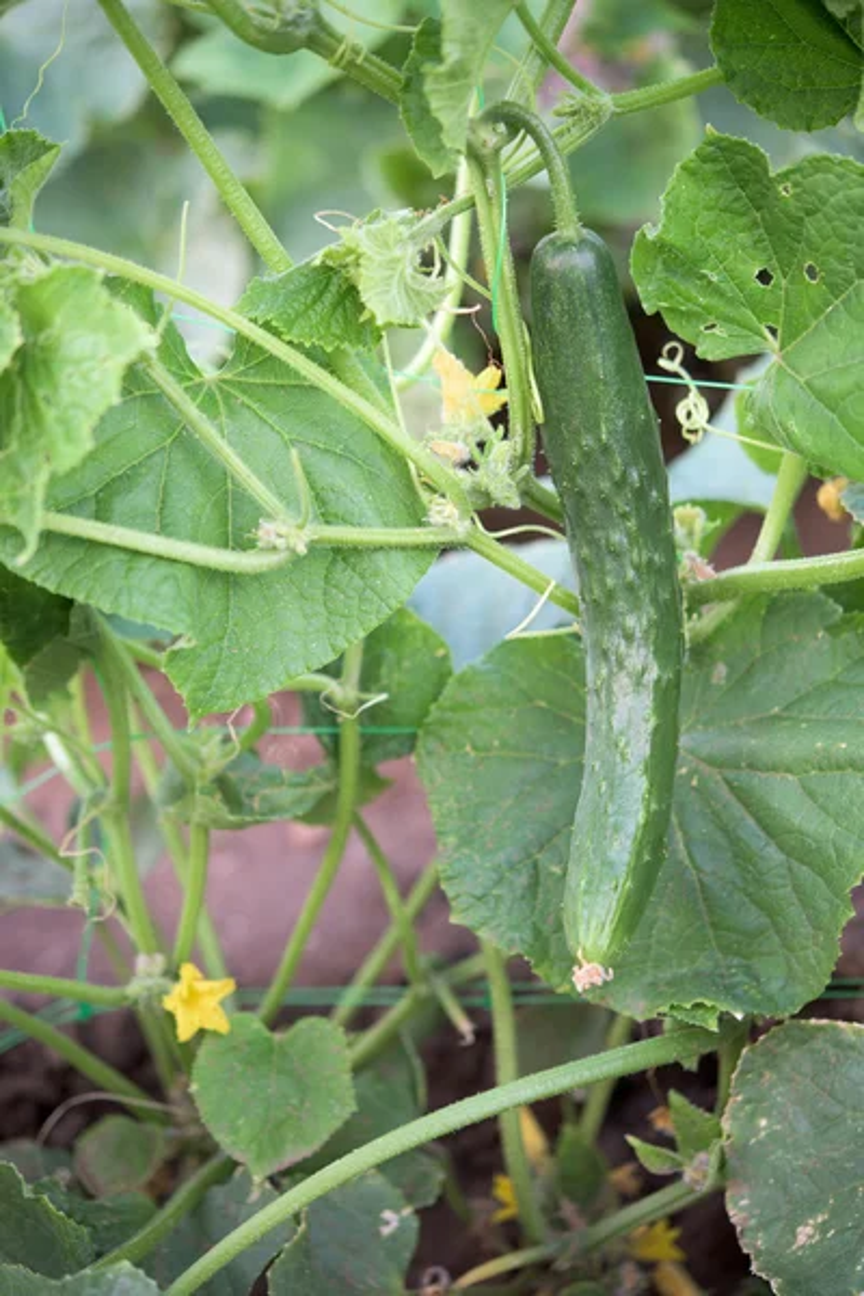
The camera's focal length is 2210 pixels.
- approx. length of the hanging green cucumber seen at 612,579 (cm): 26.4
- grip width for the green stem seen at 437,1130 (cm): 0.8
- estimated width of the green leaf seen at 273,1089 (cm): 5.6
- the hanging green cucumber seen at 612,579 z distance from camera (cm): 69.2
